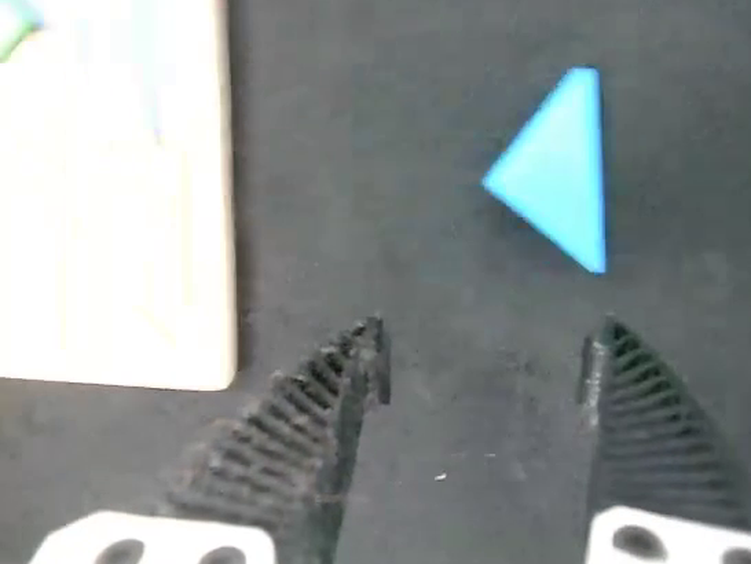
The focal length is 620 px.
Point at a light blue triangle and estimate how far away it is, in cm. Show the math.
Pixel: (545, 178)
Endpoints: (487, 174), (601, 170)
Span in the image = sqrt((601 - 487)^2 + (174 - 170)^2) = 114 px
True span ≈ 2.7 cm
Depth = focal length * true span / span in the image = 620 * 2.7 / 114 = 14.7 cm
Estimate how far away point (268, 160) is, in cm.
15.4
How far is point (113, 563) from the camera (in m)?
0.074
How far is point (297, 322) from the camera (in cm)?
16.5
